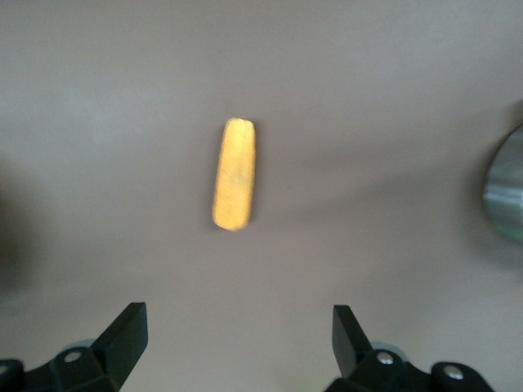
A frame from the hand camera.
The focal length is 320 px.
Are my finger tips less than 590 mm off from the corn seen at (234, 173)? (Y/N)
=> Y
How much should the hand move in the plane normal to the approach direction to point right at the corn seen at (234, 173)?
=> 26 mm to the left; 60 mm up
